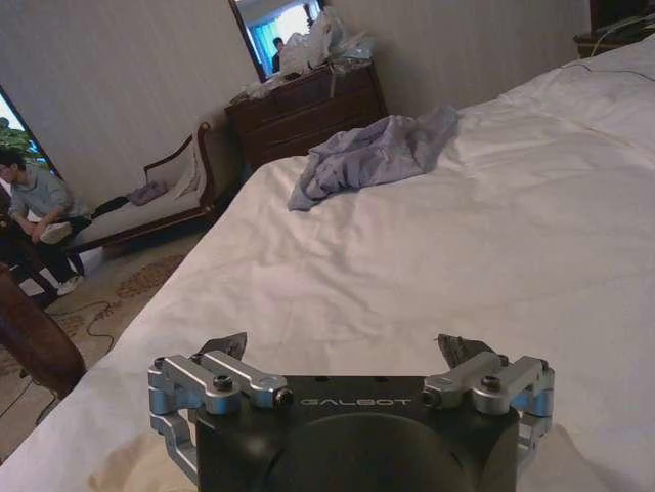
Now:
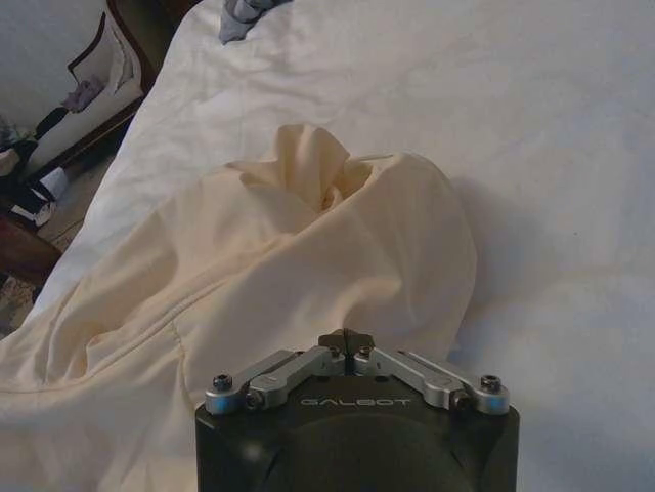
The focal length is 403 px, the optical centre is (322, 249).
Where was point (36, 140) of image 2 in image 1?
[91, 219]
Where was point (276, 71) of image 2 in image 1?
[333, 262]
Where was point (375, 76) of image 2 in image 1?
[422, 305]
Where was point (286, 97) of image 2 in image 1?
[337, 293]
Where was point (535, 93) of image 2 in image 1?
[568, 392]
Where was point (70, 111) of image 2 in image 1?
[130, 202]
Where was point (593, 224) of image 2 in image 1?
out of view
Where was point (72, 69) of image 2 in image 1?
[147, 169]
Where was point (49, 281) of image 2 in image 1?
[67, 400]
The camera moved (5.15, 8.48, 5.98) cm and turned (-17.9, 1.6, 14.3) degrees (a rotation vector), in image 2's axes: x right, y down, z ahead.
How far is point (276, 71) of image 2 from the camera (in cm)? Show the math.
Same point in image 1: (333, 262)
Lens distortion: small
Without the rotation = (333, 262) rotated by (17.9, -1.6, -14.3) degrees = (309, 133)
Parallax in y = 133 - 71 = 62 px
Pixels from centre = 133 - 249 = -116 px
Depth = (focal length * move down - pixels from centre * move ahead) / parallax = (403 * 8.48 - (-116) * 5.98) / 62 = (3417.44 - (-693.68)) / 62 = 4111.12 / 62 = 66.3 cm
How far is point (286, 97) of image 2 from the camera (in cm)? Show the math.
Same point in image 1: (337, 293)
Lens distortion: small
Without the rotation = (337, 293) rotated by (17.9, -1.6, -14.3) degrees = (321, 163)
Parallax in y = 163 - 97 = 66 px
Pixels from centre = 163 - 249 = -86 px
Depth = (focal length * move down - pixels from centre * move ahead) / parallax = (403 * 8.48 - (-86) * 5.98) / 66 = (3417.44 - (-514.28)) / 66 = 3931.72 / 66 = 59.6 cm
